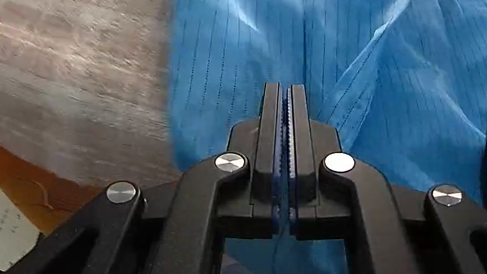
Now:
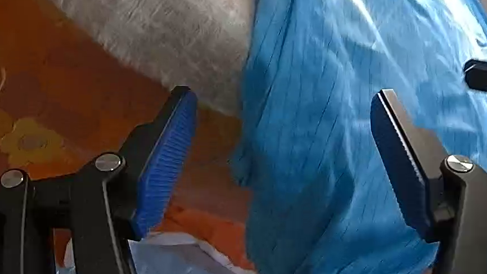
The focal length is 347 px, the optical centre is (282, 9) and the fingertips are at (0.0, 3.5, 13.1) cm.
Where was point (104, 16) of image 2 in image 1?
[43, 153]
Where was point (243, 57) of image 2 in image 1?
[170, 148]
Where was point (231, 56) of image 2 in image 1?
[158, 152]
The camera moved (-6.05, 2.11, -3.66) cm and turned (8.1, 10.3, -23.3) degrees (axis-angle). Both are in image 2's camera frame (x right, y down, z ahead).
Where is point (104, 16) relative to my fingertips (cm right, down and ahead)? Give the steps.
In image 1: (43, 153)
Lens distortion: too large to triangulate
Estimated depth: about 11.3 cm
Right of the camera: about -6.4 cm
Down from the camera: about 0.2 cm
From the fingertips = (right, down, depth) - fingertips = (-6.4, 0.2, 11.3) - (0.0, 3.5, 13.1) = (-6.4, -3.3, -1.8) cm
Would the fingertips close on that exact spot? no
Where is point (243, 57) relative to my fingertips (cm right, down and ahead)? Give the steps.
In image 1: (170, 148)
Lens distortion: large, but it mostly cancels out here
With the camera's turn undone = (170, 148) rotated by (-8.1, -10.3, 23.3) degrees = (21, 144)
Parallax in x = 21 - 243 = -222 px
Pixels from centre = 21 - 282 = -261 px
Depth = (focal length * move right - pixels from centre * move ahead) / parallax = (347 * (-6.05) - (-261) * (-3.66)) / (-222) = (-2099.35 - 955.26) / (-222) = -3054.61 / (-222) = 13.8 cm
Right of the camera = (x - centre x) * depth / focal length = (243 - 282) * 13.8 / 347 = -1.6 cm
Down from the camera = (y - centre y) * depth / focal length = (57 - 9) * 13.8 / 347 = 1.9 cm
From the fingertips = (right, down, depth) - fingertips = (-1.6, 1.9, 13.8) - (0.0, 3.5, 13.1) = (-1.6, -1.6, 0.7) cm
Would the fingertips close on that exact spot? maybe
